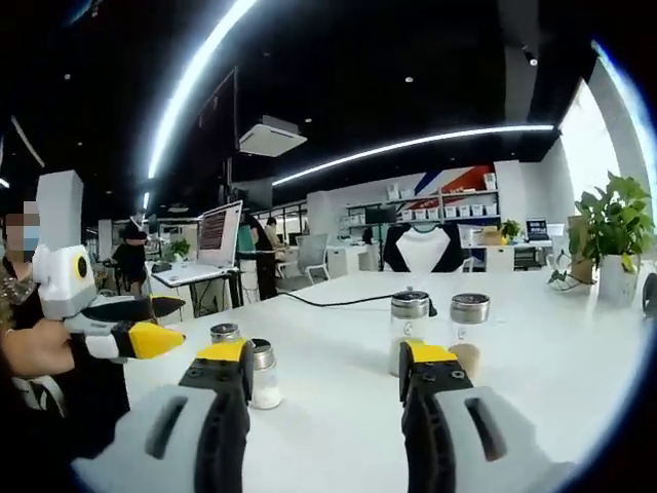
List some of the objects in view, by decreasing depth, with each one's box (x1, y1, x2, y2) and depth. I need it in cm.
1. white storage bin: [486, 203, 498, 216]; 355.9 cm
2. white storage bin: [484, 173, 497, 190]; 354.8 cm
3. white ceiling air conditioner: [239, 116, 307, 157]; 288.0 cm
4. gray office chair: [276, 234, 331, 292]; 243.8 cm
5. computer monitor: [231, 178, 274, 212]; 202.0 cm
6. black and white chair: [383, 224, 464, 273]; 118.9 cm
7. computer monitor: [198, 201, 242, 268]; 79.0 cm
8. laptop: [153, 201, 242, 288]; 78.3 cm
9. glass jar with metal lid: [389, 287, 430, 377]; 25.5 cm
10. glass jar with metal lid: [449, 293, 490, 378]; 20.3 cm

